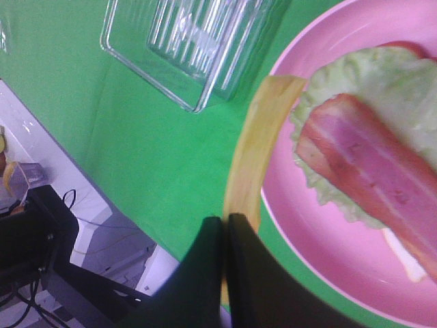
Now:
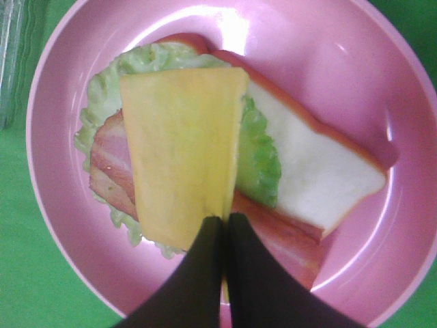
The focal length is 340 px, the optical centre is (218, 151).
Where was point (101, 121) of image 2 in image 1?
[318, 102]
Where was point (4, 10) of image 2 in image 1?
[250, 15]
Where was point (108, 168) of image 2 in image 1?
[317, 139]
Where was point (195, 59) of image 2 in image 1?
[416, 62]
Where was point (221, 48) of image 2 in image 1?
[434, 55]
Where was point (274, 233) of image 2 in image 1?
out of view
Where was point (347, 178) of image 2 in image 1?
out of view
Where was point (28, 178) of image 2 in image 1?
[235, 140]
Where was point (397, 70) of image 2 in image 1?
out of view
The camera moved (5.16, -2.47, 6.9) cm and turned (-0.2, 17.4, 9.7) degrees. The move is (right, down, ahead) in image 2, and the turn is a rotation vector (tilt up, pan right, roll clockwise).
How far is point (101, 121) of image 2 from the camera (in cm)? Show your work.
Match in image 1: (318, 102)
Lens distortion: small
Corrected for the turn = (318, 102) rotated by (0.2, -17.4, -9.7) degrees = (203, 96)
Shift in x = 203 − 101 = 102 px
Pixels from centre = 203 − 218 = -15 px
Depth = (focal length × move right − pixels from centre × move ahead) / shift = (340 × 5.16 − (-15) × 6.9) / 102 = (1754.4 − (-103.5)) / 102 = 1857.9 / 102 = 18.2 cm
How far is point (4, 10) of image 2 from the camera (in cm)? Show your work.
Match in image 1: (250, 15)
Lens distortion: small
Corrected for the turn = (250, 15) rotated by (0.2, -17.4, -9.7) degrees = (121, 15)
Shift in x = 121 − 4 = 117 px
Pixels from centre = 121 − 218 = -97 px
Depth = (focal length × move right − pixels from centre × move ahead) / shift = (340 × 5.16 − (-97) × 6.9) / 117 = (1754.4 − (-669.3)) / 117 = 2423.7 / 117 = 20.7 cm
